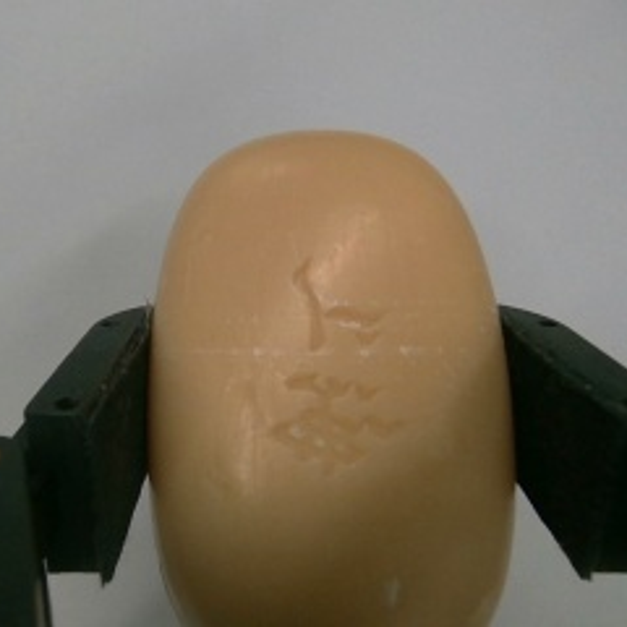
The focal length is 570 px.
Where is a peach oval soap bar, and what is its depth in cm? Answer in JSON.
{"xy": [333, 474], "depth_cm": 7.1}
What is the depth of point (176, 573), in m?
0.075
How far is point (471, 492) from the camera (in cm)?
7.4
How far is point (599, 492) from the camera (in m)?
0.068
